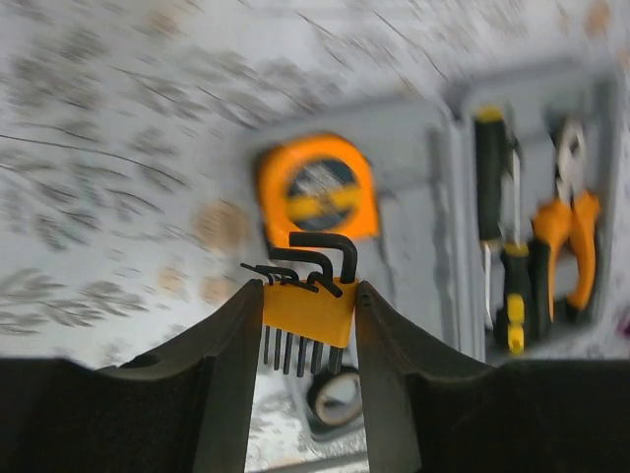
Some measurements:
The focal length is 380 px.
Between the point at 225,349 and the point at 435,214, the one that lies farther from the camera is the point at 435,214.
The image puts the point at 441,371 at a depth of 6.6 cm.
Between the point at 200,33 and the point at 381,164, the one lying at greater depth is the point at 381,164.
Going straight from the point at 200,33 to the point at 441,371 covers 18.4 cm.
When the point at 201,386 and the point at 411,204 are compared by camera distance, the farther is the point at 411,204.
